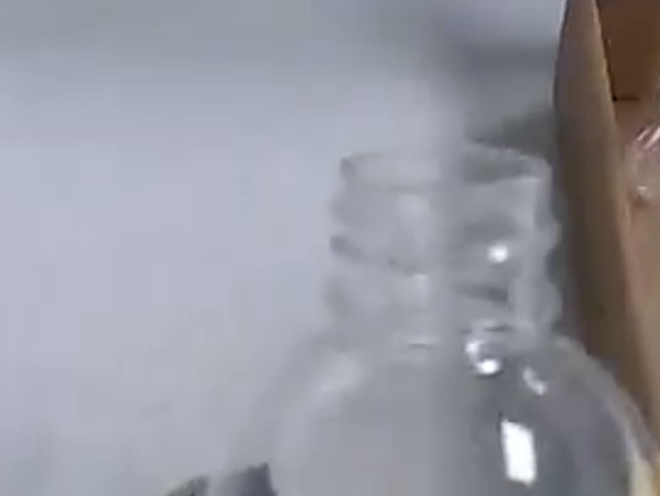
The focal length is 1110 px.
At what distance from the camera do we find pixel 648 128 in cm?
31.8

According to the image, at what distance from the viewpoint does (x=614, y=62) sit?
0.327 metres

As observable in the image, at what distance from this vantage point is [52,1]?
38.6 cm

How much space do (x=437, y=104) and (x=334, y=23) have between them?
0.049 metres

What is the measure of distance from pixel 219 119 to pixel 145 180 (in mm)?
32

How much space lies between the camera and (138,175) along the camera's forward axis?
34.1 cm

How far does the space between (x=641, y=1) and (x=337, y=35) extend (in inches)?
4.13

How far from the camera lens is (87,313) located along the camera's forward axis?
12.37 inches

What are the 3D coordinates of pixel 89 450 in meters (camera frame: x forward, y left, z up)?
(0.290, 0.062, -0.052)

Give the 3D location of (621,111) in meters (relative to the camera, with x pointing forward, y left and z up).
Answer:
(0.337, -0.090, 0.042)

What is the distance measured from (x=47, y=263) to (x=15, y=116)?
0.059 m

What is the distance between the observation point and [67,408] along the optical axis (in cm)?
29.7

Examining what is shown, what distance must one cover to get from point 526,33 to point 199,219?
0.127 meters

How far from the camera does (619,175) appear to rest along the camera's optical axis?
27.0cm

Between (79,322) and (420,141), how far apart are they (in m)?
0.116

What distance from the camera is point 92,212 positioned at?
334mm

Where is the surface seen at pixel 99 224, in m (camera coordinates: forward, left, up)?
(0.331, 0.068, 0.007)

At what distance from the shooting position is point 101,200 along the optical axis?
336 mm
